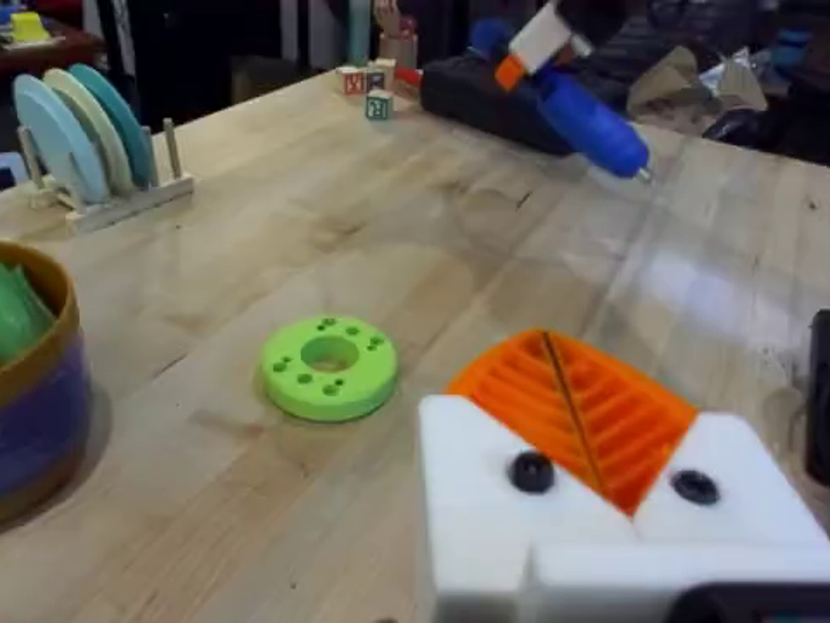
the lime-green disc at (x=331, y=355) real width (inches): 3.4
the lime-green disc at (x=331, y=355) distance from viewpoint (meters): 0.425
